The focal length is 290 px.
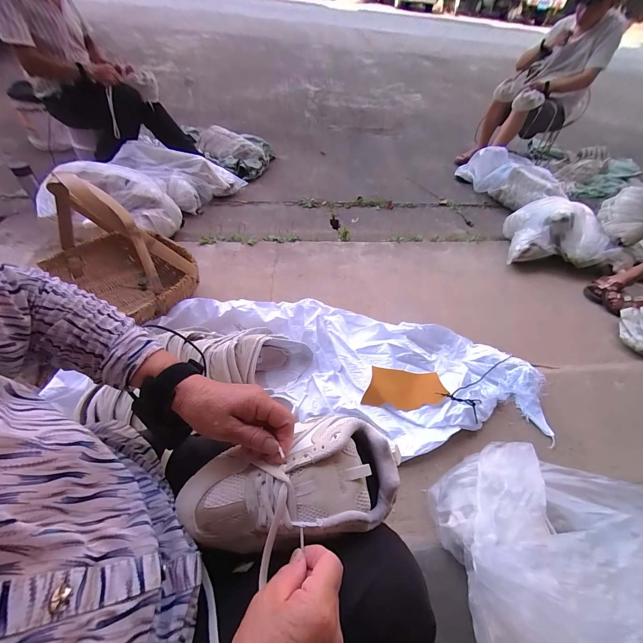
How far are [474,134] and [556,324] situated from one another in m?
1.829

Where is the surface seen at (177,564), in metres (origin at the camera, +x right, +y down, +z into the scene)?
(-0.130, 0.219, 0.262)

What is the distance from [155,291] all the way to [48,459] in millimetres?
686

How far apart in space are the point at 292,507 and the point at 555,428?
90.9 cm

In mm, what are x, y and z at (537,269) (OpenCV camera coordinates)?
(1056, -256, 1423)

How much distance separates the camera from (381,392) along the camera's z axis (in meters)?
0.828

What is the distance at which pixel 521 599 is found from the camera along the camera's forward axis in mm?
416

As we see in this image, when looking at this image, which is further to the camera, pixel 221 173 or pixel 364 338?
pixel 221 173

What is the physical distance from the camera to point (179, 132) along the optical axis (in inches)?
62.54

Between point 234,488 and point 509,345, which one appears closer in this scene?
point 234,488

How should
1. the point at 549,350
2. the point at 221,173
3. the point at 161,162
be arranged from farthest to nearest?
the point at 221,173, the point at 161,162, the point at 549,350

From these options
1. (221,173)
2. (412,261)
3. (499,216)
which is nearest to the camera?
(412,261)

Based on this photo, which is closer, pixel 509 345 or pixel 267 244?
pixel 509 345

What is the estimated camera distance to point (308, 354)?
924 millimetres

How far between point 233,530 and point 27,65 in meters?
1.988

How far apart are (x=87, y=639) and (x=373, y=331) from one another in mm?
895

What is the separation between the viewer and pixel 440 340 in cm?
99.4

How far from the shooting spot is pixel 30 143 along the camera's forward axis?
5.714ft

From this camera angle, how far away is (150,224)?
1227 millimetres

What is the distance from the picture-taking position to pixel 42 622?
0.164 metres

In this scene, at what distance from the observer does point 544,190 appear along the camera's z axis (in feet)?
5.946

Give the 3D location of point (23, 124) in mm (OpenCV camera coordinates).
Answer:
(-1844, -1215, 1797)

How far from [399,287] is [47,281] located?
1100 mm
